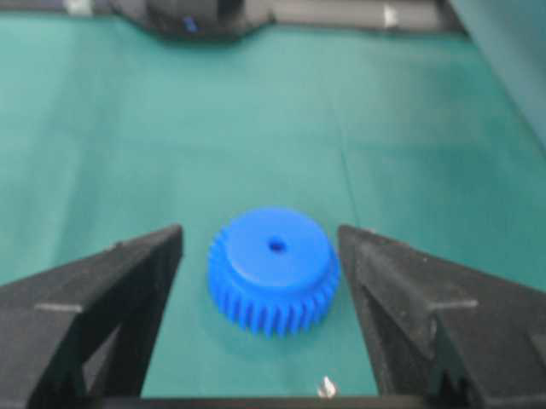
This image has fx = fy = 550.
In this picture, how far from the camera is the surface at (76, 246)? 403 mm
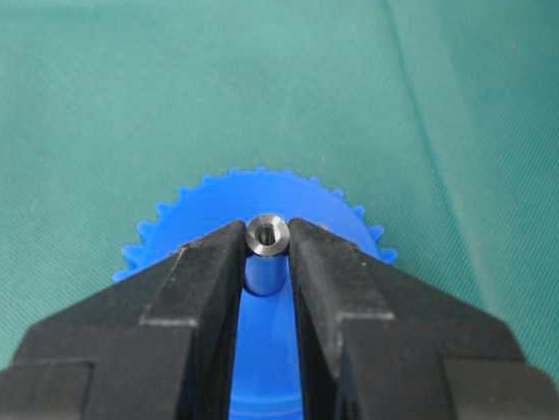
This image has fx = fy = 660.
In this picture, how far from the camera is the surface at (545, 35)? 286 mm
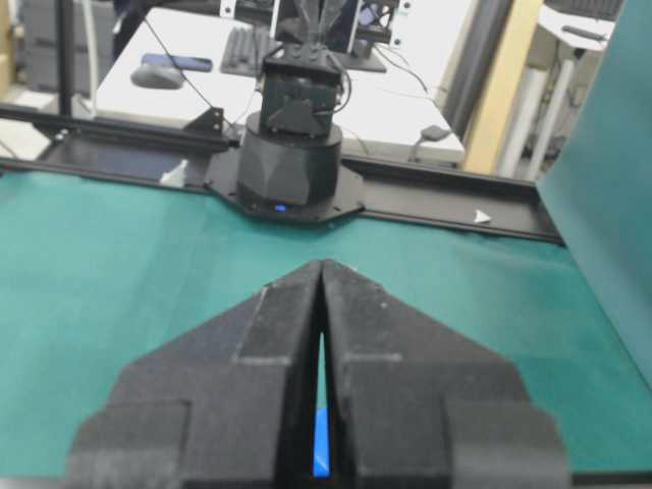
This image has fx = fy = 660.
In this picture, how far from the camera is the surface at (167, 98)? 1091 mm
